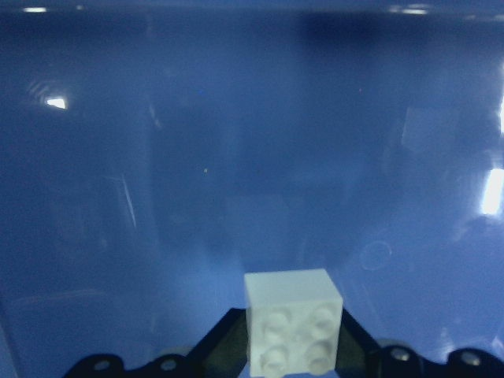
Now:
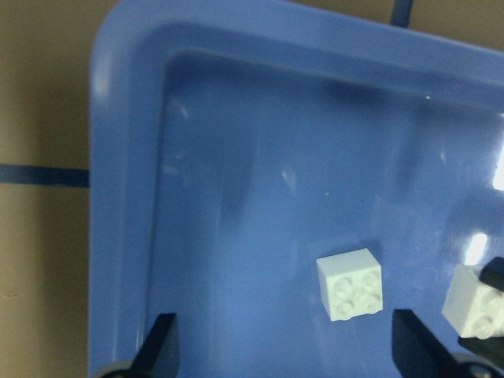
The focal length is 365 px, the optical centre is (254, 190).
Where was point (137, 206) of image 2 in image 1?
out of view
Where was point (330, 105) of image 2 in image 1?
[180, 50]
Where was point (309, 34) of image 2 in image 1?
out of view
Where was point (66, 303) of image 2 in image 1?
out of view
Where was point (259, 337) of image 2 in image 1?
hidden
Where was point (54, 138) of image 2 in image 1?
out of view
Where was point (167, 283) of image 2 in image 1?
[43, 316]
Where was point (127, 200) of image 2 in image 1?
out of view
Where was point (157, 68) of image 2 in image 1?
out of view
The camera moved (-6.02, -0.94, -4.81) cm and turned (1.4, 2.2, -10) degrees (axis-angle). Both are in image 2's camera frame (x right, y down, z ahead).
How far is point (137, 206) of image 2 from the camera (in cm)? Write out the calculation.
Same point in image 1: out of view, so can't triangulate
Depth by eye ≈ 17.9 cm
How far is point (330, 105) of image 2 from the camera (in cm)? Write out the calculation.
Same point in image 1: (180, 50)
Lens distortion: small
Corrected for the turn = (180, 50) rotated by (-1.4, -2.2, 10) degrees = (191, 47)
Disparity in x = 191 − 330 = -139 px
Pixels from centre = 191 − 254 = -63 px
Depth = (focal length × move right − pixels from centre × move ahead) ÷ disparity = (365 × (-6.02) − (-63) × (-4.81)) ÷ (-139) = (-2197.3 − 303.03) ÷ (-139) = -2500.33 ÷ (-139) = 18.0 cm
